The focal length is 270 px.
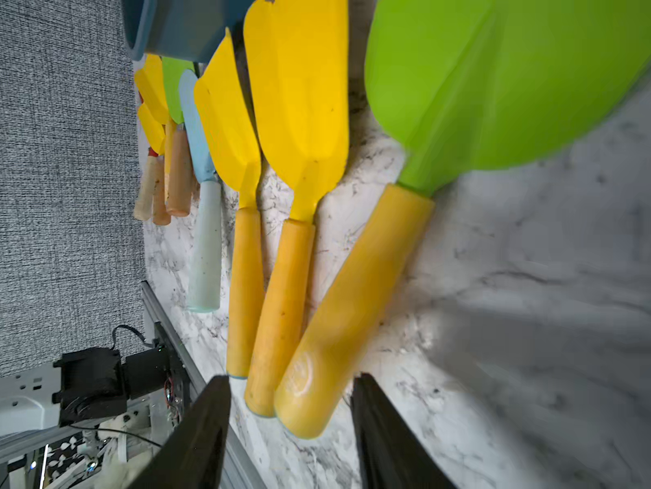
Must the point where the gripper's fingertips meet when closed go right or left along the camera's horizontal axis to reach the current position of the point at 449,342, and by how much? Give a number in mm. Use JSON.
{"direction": "right", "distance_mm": 55}

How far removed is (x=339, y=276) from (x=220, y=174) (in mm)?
155

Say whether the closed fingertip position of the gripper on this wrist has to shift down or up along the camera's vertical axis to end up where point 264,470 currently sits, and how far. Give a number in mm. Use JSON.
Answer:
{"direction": "down", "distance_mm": 126}

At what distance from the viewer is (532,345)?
0.286 feet

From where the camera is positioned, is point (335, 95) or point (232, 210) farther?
point (232, 210)

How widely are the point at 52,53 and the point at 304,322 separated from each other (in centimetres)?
78.0

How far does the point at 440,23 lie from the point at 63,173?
770mm

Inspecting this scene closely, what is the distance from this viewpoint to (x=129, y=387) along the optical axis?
0.39 metres

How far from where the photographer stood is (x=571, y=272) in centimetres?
8.0

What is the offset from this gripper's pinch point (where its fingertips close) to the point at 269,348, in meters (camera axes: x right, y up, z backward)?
(-0.020, -0.006, -0.057)

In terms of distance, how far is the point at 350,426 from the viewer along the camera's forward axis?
14.6 cm

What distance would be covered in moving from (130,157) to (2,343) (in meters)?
0.47

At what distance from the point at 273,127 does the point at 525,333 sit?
0.14m

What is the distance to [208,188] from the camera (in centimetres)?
23.1

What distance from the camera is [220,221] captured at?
0.23m

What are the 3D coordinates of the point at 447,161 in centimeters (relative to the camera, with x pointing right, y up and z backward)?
(3.8, 2.5, -9.2)

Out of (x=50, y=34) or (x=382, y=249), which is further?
(x=50, y=34)

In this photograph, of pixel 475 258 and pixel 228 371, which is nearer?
pixel 475 258

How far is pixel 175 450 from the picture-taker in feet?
0.20

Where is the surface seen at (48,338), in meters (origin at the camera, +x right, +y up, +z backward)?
(-0.639, -0.202, -0.556)

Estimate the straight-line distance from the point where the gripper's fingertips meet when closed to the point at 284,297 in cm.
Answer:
5.8

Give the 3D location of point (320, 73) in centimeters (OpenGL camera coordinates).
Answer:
(-0.3, 7.0, -11.8)

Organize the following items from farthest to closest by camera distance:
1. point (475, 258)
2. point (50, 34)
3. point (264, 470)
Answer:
point (50, 34) > point (264, 470) > point (475, 258)

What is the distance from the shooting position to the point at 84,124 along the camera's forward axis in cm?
55.2

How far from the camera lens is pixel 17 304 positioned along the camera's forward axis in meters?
0.51

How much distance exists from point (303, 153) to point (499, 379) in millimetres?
122

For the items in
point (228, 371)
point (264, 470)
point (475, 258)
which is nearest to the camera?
point (475, 258)
